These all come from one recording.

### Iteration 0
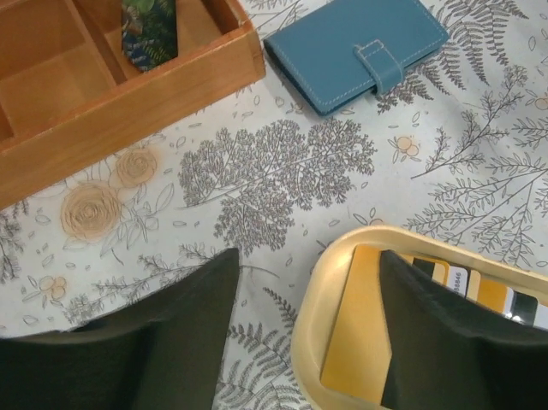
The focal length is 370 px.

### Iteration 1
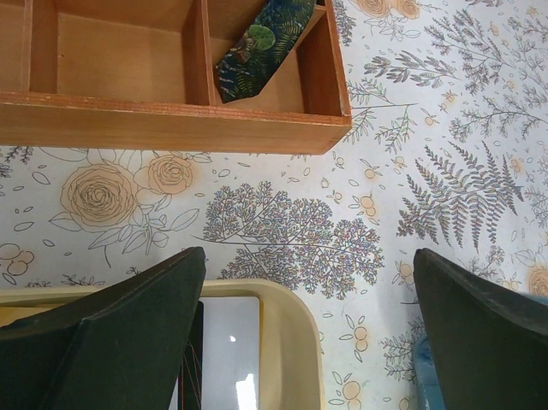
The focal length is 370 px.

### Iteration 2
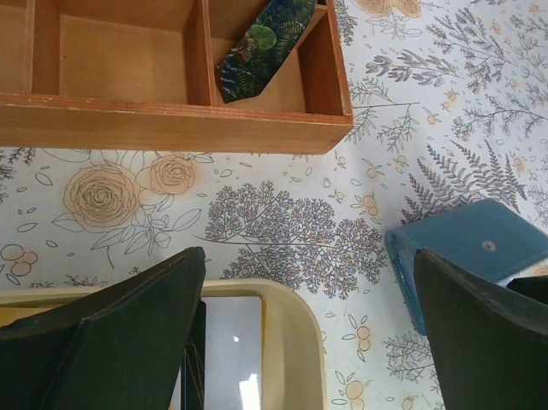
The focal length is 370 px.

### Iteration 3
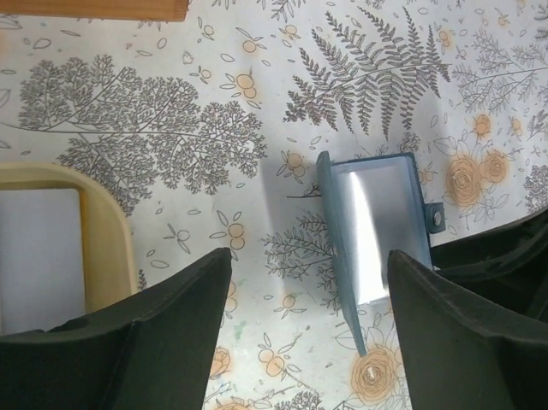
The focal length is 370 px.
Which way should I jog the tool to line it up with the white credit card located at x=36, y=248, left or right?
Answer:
left
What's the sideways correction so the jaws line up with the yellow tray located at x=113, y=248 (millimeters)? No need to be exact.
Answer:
left: 104
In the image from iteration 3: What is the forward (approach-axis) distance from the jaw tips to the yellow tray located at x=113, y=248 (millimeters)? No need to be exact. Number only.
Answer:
26
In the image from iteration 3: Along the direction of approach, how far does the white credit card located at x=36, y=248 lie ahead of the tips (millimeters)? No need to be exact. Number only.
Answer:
16
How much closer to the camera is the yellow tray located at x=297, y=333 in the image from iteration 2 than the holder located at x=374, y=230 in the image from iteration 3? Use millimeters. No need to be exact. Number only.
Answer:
39
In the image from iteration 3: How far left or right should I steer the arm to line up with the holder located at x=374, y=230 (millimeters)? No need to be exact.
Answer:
right: 42
